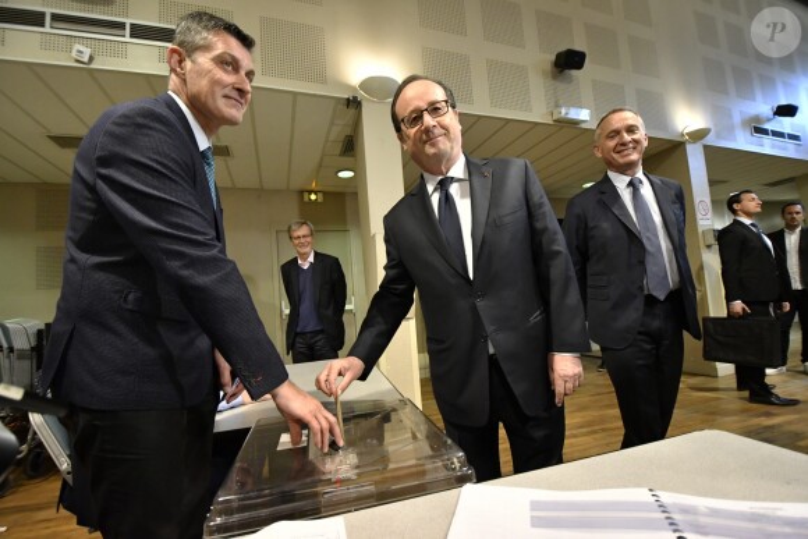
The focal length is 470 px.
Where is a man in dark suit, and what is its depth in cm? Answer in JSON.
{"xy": [475, 290], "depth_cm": 129.0}
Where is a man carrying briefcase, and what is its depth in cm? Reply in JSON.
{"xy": [750, 284], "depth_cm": 357.9}
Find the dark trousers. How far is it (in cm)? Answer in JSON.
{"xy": [649, 372], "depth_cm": 177.8}
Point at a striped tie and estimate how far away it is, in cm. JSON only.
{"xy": [209, 172], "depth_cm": 119.8}
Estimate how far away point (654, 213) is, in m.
1.93
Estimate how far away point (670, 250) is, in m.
1.86
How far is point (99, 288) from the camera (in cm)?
95.5
